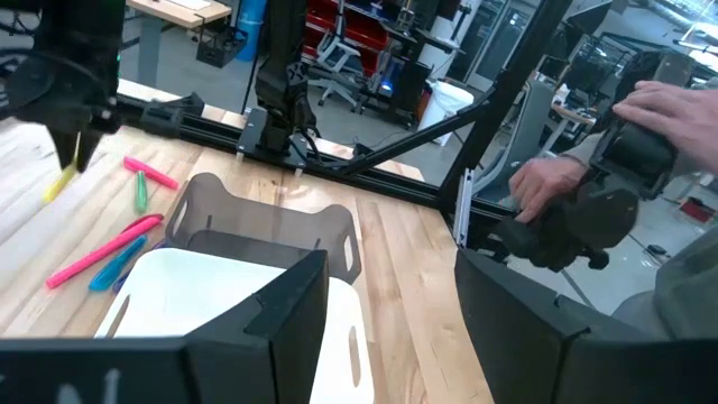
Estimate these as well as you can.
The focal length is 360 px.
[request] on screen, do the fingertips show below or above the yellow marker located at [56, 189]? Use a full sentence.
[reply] The fingertips appear below the yellow marker located at [56, 189] in the picture.
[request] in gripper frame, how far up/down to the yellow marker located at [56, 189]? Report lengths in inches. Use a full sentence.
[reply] For the arm to point straight at the yellow marker located at [56, 189], its up/down shift in the gripper's own frame is 2.0 in down.
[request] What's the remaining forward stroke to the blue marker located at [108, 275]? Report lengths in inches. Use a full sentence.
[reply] Looking down the gripper's axis, the fingertips are behind the blue marker located at [108, 275] by 8.4 in.
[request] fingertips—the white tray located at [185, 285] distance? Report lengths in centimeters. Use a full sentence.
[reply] The Euclidean distance from the gripper fingertips to the white tray located at [185, 285] is 29.1 cm.
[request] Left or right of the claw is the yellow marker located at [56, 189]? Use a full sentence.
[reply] Relative to the gripper, the yellow marker located at [56, 189] is on the left.
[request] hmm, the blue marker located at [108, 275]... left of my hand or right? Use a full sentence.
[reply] To grasp the blue marker located at [108, 275], the jaws have to slide left.
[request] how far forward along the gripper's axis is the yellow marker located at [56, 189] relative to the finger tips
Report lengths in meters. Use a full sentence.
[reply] For the fingertips to be even with the yellow marker located at [56, 189], the arm must advance 0.241 m.
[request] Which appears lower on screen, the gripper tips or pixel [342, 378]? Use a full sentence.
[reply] Pixel [342, 378] is lower in the image.
